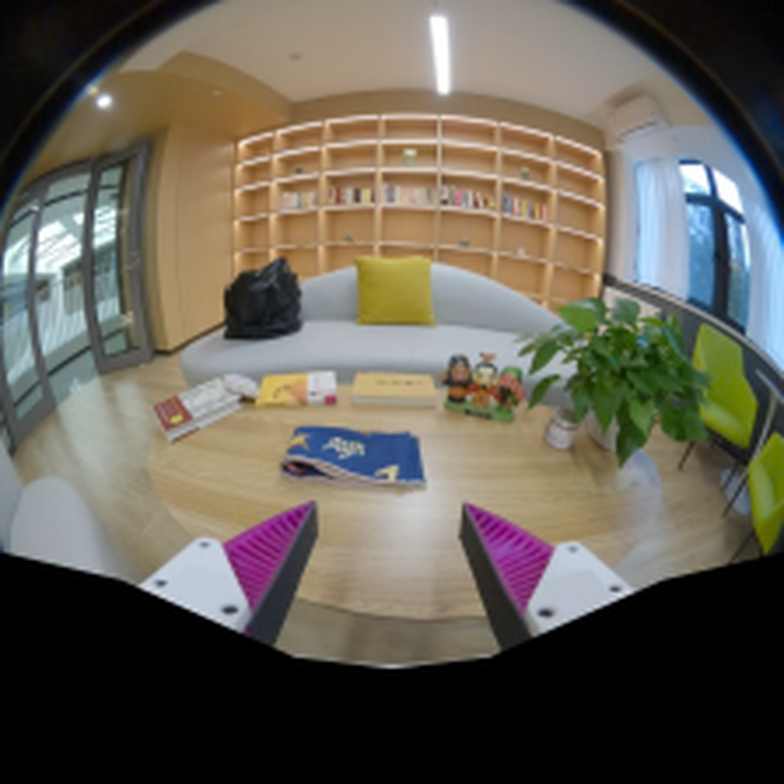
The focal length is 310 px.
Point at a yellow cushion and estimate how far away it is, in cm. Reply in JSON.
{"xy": [386, 288], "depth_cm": 151.5}
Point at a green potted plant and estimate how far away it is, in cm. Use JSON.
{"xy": [635, 372], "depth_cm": 41.1}
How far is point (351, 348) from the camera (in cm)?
123.4
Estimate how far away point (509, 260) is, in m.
2.785
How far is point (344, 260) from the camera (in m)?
2.937
